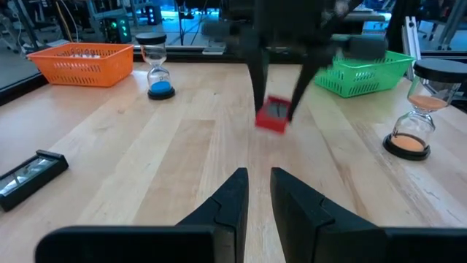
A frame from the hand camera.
Q1. Planning a pinch grasp on the red block seen at 271,115: how wide is it (cm)? No need to be exact.
A1. 3 cm

Q2. How far do you reckon the green basket seen at 354,77 is from the red block seen at 271,115?
A: 20 cm
B: 71 cm
C: 38 cm
A2. A

Q3. What depth would a depth sensor at the camera report for the red block seen at 271,115?
A: 25 cm
B: 41 cm
A3. A

